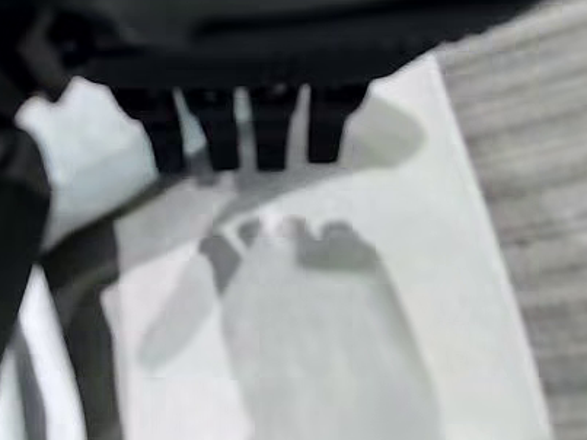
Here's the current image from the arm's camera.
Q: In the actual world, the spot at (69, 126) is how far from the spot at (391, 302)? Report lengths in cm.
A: 15.7 cm
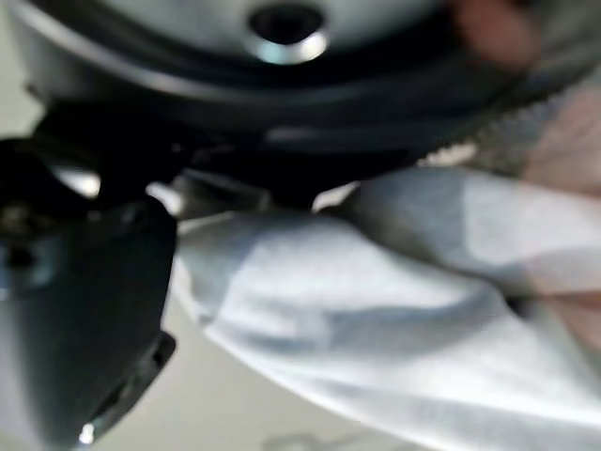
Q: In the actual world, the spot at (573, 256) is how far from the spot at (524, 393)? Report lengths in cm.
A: 3.7 cm
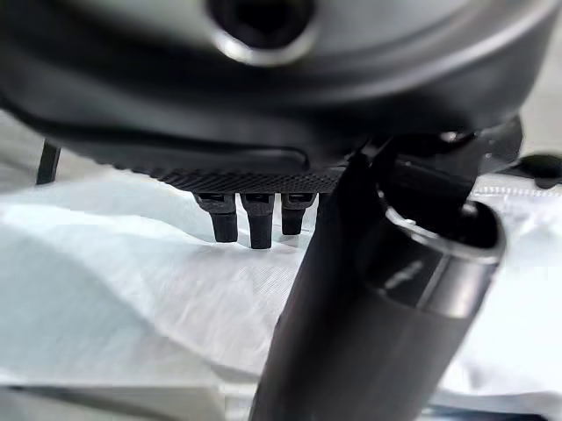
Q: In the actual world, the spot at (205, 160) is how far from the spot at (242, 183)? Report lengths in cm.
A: 2.1 cm
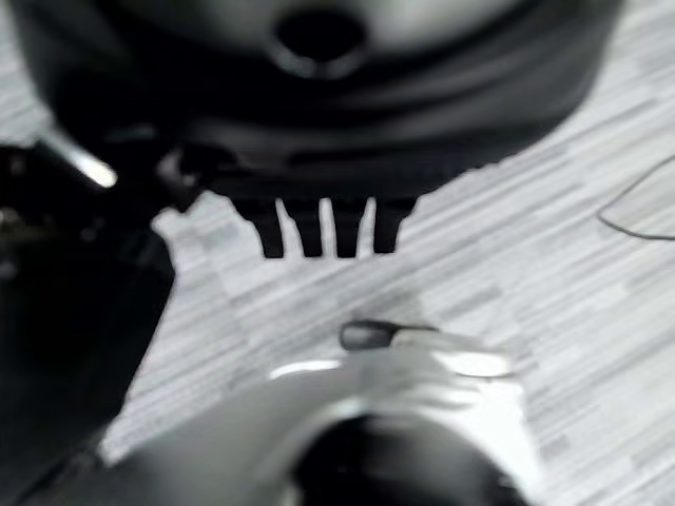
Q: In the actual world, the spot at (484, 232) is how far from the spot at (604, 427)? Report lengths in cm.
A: 45.1 cm
